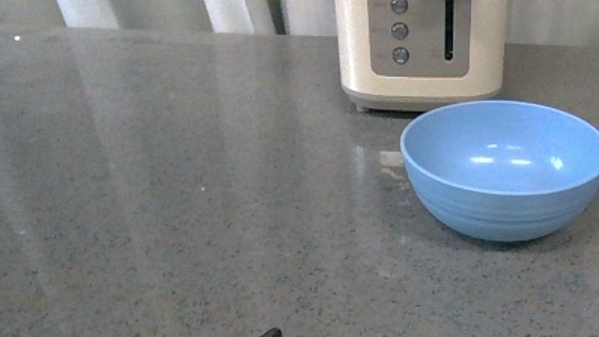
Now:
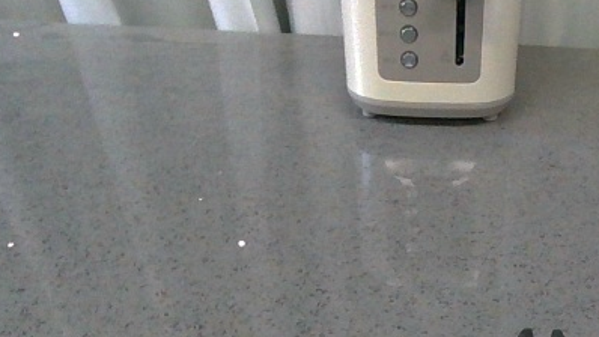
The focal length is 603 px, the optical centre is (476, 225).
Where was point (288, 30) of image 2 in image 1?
[283, 32]
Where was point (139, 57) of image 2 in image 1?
[138, 59]
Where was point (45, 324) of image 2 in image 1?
[59, 302]
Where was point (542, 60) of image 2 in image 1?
[529, 58]
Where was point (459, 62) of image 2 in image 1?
[449, 57]
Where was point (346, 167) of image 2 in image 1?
[342, 158]
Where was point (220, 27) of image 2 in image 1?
[217, 29]
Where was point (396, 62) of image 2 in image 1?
[388, 58]
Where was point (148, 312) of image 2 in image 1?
[156, 290]
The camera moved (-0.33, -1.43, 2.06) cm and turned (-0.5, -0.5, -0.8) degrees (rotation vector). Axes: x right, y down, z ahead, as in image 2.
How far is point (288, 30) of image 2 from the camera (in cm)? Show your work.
In image 1: (283, 32)
Lens distortion: small
Corrected for the turn = (283, 32) rotated by (0.5, 0.5, 0.8) degrees = (291, 24)
Shift in y = 24 − 30 = -6 px, too small to triangulate
Estimated depth ≈ 76.5 cm
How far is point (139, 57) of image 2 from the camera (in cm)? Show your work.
In image 1: (138, 59)
Lens distortion: small
Corrected for the turn = (138, 59) rotated by (0.5, 0.5, 0.8) degrees = (146, 49)
Shift in y = 49 − 57 = -8 px, too small to triangulate
Estimated depth ≈ 64.9 cm
